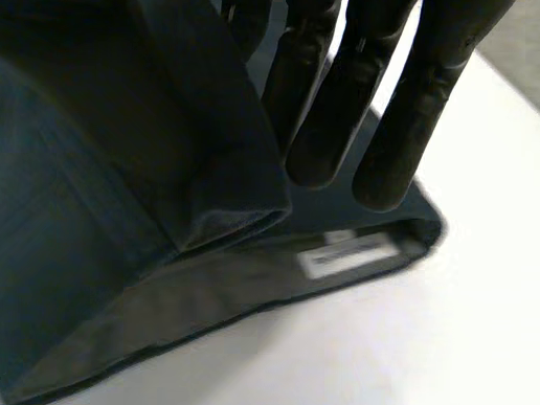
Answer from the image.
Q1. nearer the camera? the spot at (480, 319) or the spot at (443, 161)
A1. spot at (480, 319)

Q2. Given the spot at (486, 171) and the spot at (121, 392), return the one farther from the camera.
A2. spot at (486, 171)

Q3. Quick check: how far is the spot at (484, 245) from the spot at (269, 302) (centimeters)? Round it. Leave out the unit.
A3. 21

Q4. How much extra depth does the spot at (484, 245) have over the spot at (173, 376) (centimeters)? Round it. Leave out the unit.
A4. 16

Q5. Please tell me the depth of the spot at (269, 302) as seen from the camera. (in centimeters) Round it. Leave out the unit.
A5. 21

